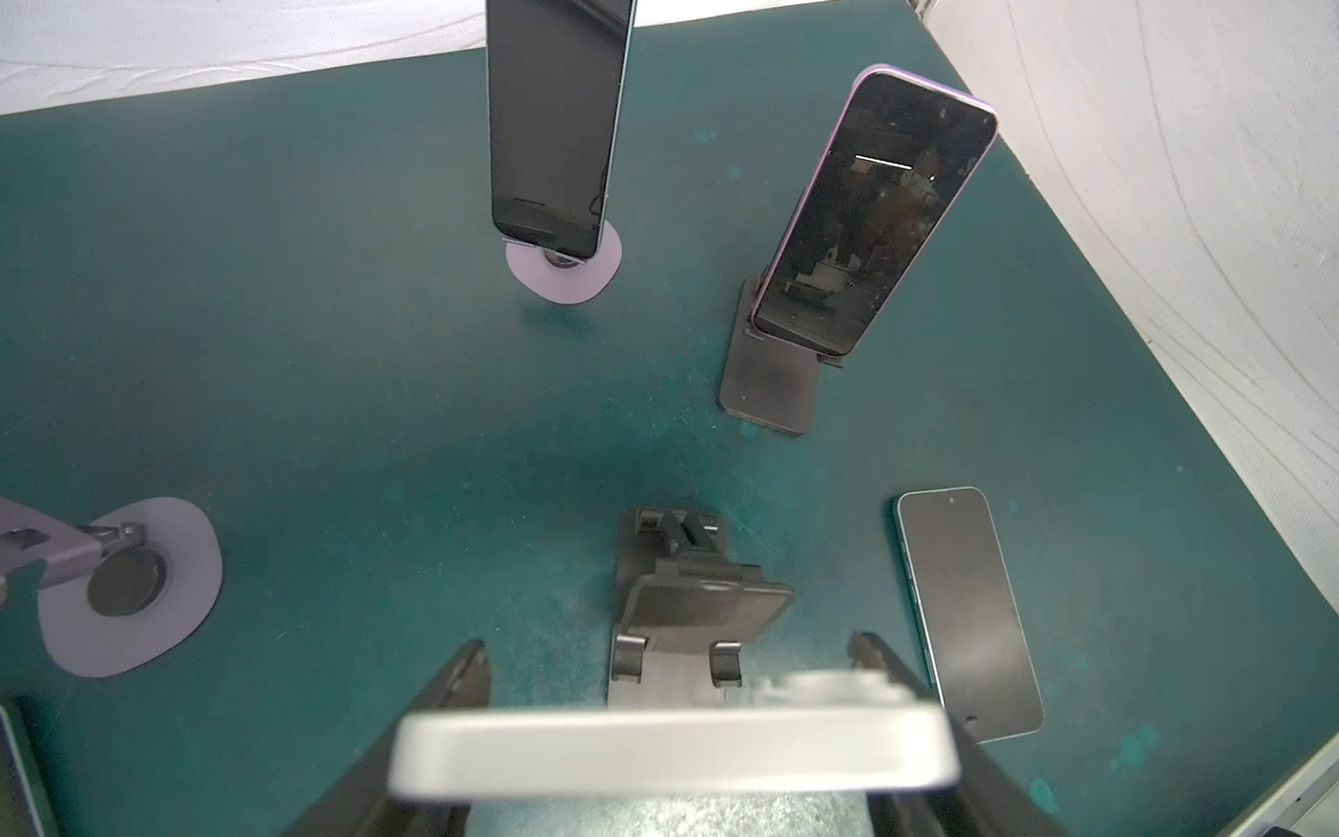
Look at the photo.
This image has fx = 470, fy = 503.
If objects in the photo were listed from top to bottom, which of the silver phone at (x=978, y=658) or the dark phone at (x=913, y=134) would come earlier?
The dark phone.
Turning the photo upside down by flipping it top to bottom, on which side would the dark phone at (x=913, y=134) appear, right or left?
Right.
Would the dark phone at (x=913, y=134) have to move rightward in the picture to reach its centre?
No.
